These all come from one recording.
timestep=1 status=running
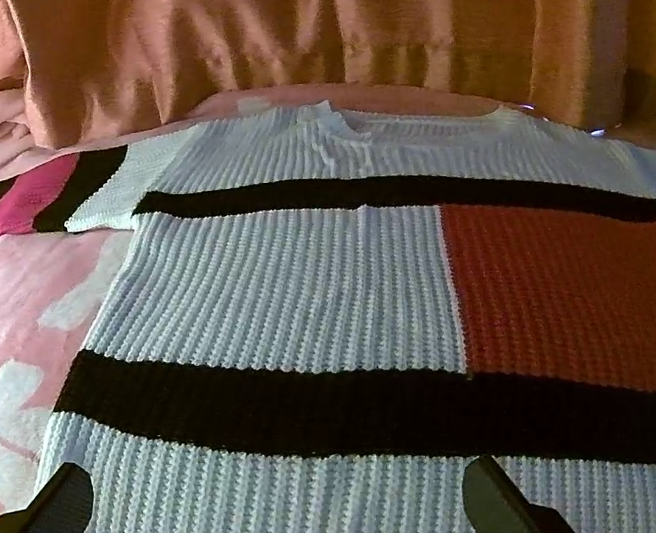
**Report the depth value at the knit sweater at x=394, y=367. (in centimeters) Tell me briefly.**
Roughly 22.8 cm from the viewpoint.

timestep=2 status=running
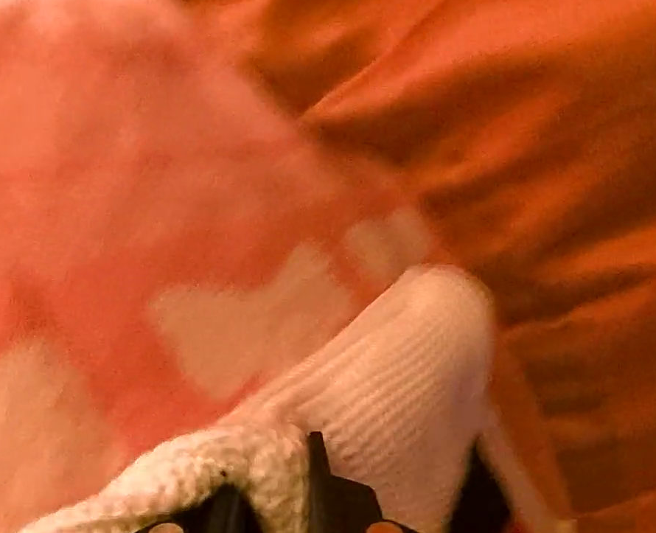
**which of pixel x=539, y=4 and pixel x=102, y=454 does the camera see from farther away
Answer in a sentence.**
I think pixel x=539, y=4.

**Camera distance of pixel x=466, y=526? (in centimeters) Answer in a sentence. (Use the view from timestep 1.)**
The camera is 16.4 cm from pixel x=466, y=526.

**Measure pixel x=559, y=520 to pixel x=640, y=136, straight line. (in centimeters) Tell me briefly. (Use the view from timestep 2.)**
Close to 33.2 cm.

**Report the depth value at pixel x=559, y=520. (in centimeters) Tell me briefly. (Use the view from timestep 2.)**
33.5 cm or so.

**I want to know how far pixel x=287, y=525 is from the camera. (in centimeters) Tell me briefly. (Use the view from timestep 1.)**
16.8 cm.

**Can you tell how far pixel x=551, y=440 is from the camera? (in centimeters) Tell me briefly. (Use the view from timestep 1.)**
Approximately 19.1 cm.

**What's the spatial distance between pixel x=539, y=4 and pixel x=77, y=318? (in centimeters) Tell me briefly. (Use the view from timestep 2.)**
Close to 27.4 cm.

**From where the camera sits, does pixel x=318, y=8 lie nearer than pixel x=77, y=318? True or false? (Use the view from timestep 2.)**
False

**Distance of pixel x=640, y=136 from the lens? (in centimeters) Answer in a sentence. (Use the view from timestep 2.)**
It's about 21.8 cm away.

